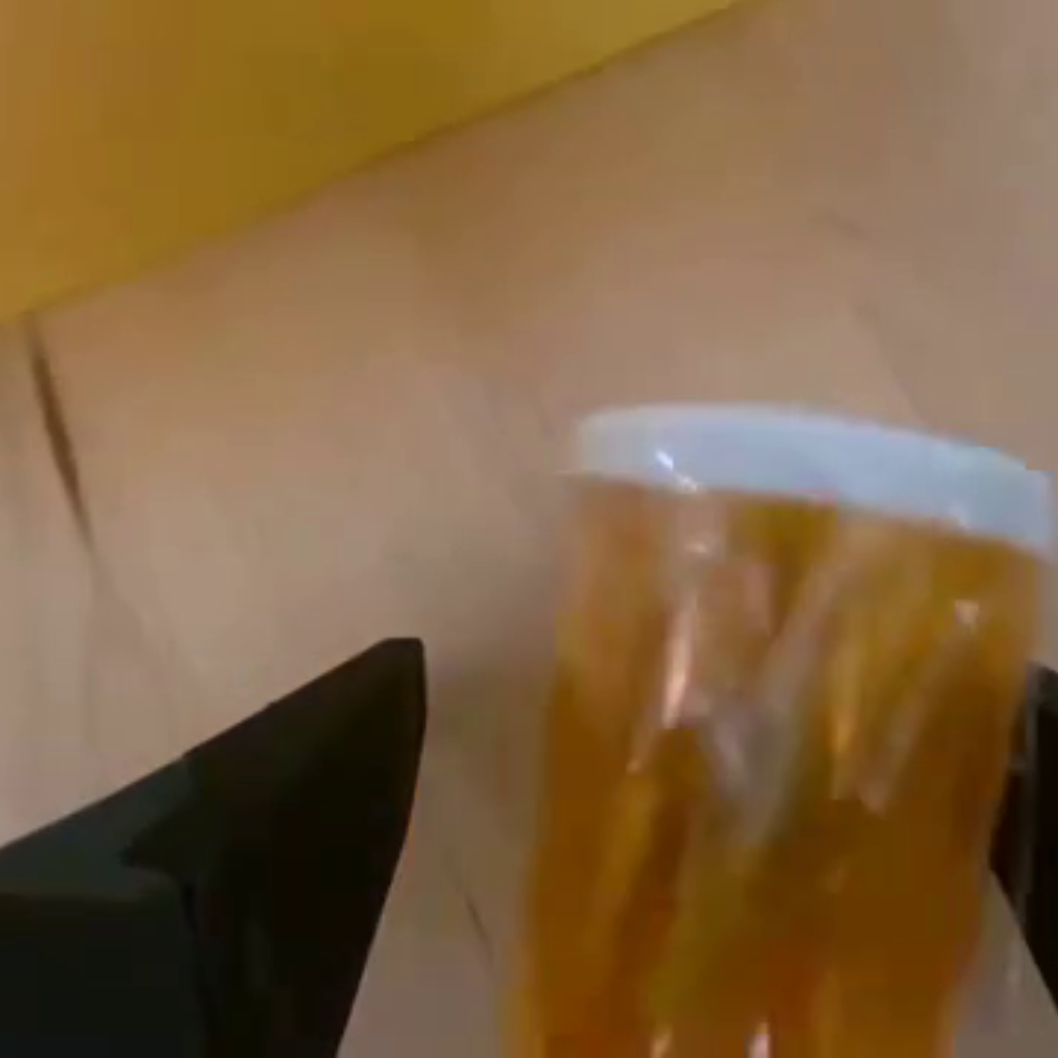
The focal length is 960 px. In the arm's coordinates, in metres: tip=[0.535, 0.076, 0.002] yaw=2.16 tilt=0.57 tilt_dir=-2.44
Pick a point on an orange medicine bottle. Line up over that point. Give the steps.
Orange medicine bottle: at (794, 677)
Spot straight below the gripper: (691, 692)
Error right in the picture ≈ 0.009 m
Error up in the picture ≈ 0.000 m
Picture right, in the arm's axes = (cos(yaw), sin(yaw)) = (cos(2.16), sin(2.16)) = (-0.556, 0.831)
Picture up, in the arm's axes = (-sin(yaw), cos(yaw)) = (-0.831, -0.556)
Move = error right * picture right + error up * picture up = 0.009 * (-0.556, 0.831) + 0.000 * (-0.831, -0.556) = (-0.005, 0.007) m
Goal = tip + move = (0.535, 0.076) + (-0.005, 0.007) = (0.530, 0.083) m
Distance to move = sqrt((-0.005)^2 + 0.007^2) = 0.009 m
Already lined up (within 0.02 m)? 0.009 < 0.02, so yes
